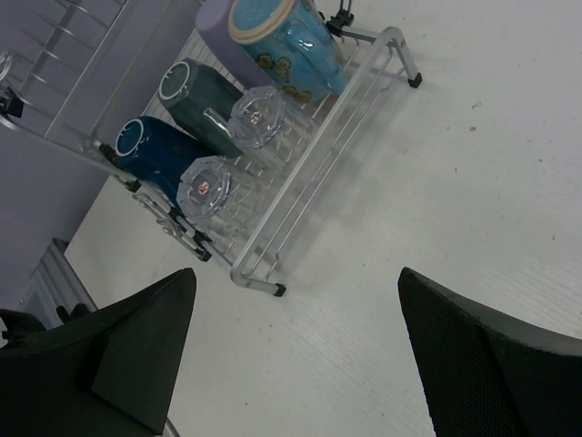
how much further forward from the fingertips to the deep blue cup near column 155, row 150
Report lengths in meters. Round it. 0.23
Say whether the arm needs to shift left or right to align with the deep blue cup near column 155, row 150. left
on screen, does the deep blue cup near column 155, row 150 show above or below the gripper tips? above
